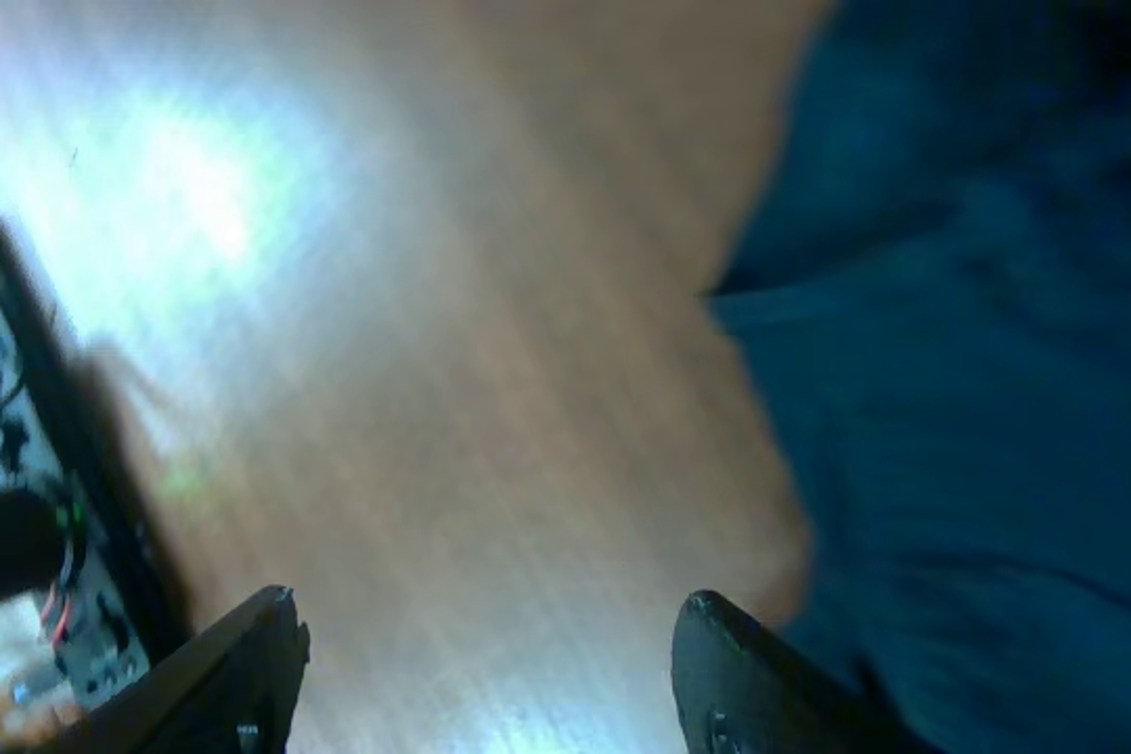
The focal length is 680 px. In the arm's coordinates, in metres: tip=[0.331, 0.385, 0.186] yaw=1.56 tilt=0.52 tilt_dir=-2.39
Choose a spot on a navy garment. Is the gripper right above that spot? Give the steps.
Navy garment: at (937, 302)
Going straight down, the gripper lands at: (665, 434)
Gap right in the picture ~ 0.074 m
Gap up in the picture ~ 0.049 m
Picture right, in the arm's axes = (cos(yaw), sin(yaw)) = (cos(1.56), sin(1.56)) = (0.011, 1.000)
Picture up, in the arm's axes = (-sin(yaw), cos(yaw)) = (-1.000, 0.011)
Move = gap right * picture right + gap up * picture up = 0.074 * (0.011, 1.000) + 0.049 * (-1.000, 0.011) = (-0.048, 0.075) m
Goal = tip + move = (0.331, 0.385) + (-0.048, 0.075) = (0.283, 0.460) m
Length of the move = sqrt((-0.048)**2 + 0.075**2) = 0.089 m
Lined up (within 0.02 m)? 0.089 >= 0.02, so no
